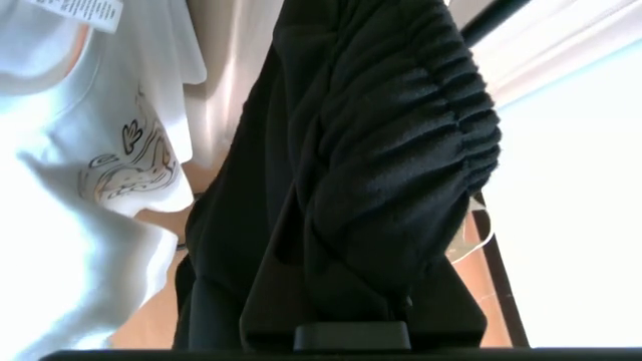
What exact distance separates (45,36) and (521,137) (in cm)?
143.5

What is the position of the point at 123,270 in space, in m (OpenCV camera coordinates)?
(-0.228, 0.106, 0.383)

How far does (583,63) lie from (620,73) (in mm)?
103

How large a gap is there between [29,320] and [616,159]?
1376 millimetres

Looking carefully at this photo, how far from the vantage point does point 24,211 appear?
0.218 m

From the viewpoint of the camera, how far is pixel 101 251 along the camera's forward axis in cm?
32.8

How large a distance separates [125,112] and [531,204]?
1.379m

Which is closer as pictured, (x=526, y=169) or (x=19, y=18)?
(x=19, y=18)

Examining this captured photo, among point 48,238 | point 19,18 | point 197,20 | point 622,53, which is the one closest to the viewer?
point 19,18

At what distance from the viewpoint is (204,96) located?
67.6 centimetres

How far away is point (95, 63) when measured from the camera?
25.8 cm

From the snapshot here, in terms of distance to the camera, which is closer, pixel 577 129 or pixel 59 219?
pixel 59 219

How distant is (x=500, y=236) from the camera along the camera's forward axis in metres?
1.410

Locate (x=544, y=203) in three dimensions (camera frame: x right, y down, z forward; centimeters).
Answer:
(83.4, 8.7, 121.0)

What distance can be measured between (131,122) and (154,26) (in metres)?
0.138

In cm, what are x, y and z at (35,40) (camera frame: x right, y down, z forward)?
(-17.4, -8.5, 20.2)

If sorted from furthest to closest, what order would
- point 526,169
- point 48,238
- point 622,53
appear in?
point 526,169, point 622,53, point 48,238

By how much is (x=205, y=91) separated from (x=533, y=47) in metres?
0.853

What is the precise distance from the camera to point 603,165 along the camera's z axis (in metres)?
1.038

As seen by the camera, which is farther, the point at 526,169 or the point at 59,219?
the point at 526,169

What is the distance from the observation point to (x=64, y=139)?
24.4 centimetres

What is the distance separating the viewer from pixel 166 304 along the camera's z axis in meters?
1.035

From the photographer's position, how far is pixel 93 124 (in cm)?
27.2
